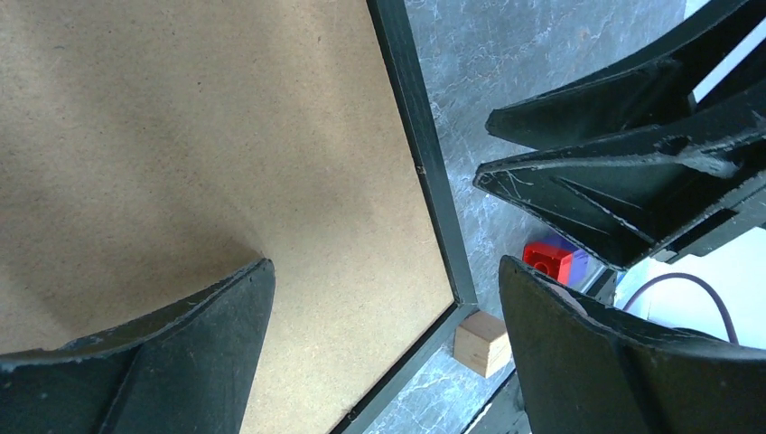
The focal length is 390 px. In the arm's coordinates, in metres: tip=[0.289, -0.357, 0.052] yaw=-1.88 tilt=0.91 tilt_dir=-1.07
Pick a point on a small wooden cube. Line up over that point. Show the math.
Small wooden cube: pixel (483, 342)
Where the gripper would land: (327, 241)
Error right in the image ~ 0.114 m
Error up in the image ~ -0.097 m
Image right, in the arm's axes = (cos(yaw), sin(yaw)) = (cos(-1.88), sin(-1.88)) = (-0.304, -0.953)
Image up, in the arm's axes = (-sin(yaw), cos(yaw)) = (0.953, -0.304)
Move = error right * image right + error up * image up = 0.114 * (-0.304, -0.953) + (-0.097) * (0.953, -0.304) = (-0.127, -0.079) m
Goal = tip + move = (0.289, -0.357) + (-0.127, -0.079) = (0.162, -0.436) m
Length of the move = sqrt((-0.127)**2 + (-0.079)**2) = 0.150 m
Already lined up (within 0.02 m)? 0.150 >= 0.02, so no
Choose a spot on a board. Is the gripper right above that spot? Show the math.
Board: pixel (181, 135)
Where the gripper would land: (327, 241)
Error right in the image ~ -0.054 m
Error up in the image ~ 0.050 m
Image right, in the arm's axes = (cos(yaw), sin(yaw)) = (cos(-1.88), sin(-1.88)) = (-0.304, -0.953)
Image up, in the arm's axes = (-sin(yaw), cos(yaw)) = (0.953, -0.304)
Move = error right * image right + error up * image up = -0.054 * (-0.304, -0.953) + 0.050 * (0.953, -0.304) = (0.064, 0.036) m
Goal = tip + move = (0.289, -0.357) + (0.064, 0.036) = (0.353, -0.321) m
Length of the move = sqrt(0.064**2 + 0.036**2) = 0.073 m
Lined up (within 0.02 m)? 0.073 >= 0.02, so no
